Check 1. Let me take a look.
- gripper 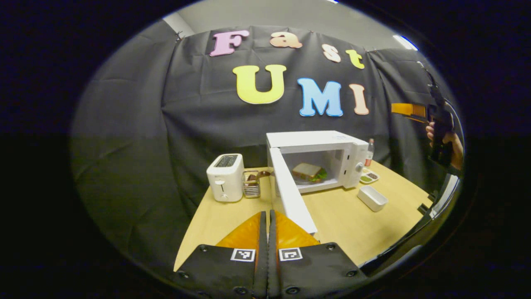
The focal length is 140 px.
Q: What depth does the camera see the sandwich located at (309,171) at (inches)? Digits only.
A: 25.8
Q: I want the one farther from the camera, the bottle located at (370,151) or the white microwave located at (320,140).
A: bottle
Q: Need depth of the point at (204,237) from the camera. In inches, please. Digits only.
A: 13.2
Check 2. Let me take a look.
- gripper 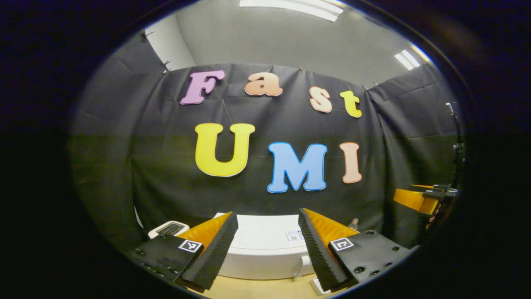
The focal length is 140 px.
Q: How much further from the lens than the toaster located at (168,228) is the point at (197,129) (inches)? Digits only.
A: 11.3
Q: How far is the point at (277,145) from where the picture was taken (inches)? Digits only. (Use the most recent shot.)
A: 29.0
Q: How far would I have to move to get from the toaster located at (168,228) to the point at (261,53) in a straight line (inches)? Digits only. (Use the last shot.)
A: 101.0
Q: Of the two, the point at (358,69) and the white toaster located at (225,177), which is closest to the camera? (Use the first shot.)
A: white toaster located at (225,177)
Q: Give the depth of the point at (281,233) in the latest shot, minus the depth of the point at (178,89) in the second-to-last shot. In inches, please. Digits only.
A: -9.7
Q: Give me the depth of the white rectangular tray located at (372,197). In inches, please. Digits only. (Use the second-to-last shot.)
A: 15.8
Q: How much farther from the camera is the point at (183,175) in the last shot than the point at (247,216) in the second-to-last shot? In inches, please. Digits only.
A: 6.5
